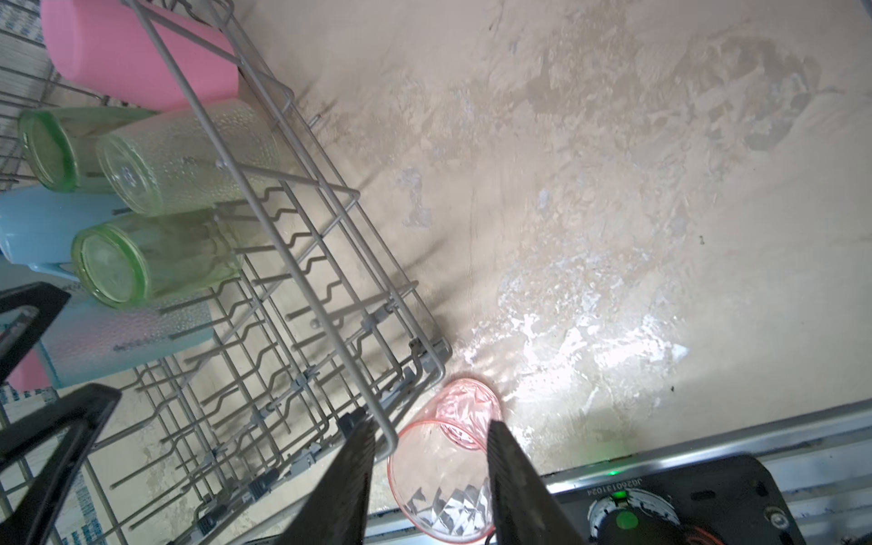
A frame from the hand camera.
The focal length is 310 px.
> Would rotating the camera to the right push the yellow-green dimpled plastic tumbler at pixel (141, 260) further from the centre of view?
yes
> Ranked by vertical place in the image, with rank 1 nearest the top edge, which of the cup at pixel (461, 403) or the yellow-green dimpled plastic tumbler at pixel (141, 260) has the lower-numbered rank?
the yellow-green dimpled plastic tumbler
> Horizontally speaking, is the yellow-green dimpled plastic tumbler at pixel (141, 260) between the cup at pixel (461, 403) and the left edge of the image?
yes
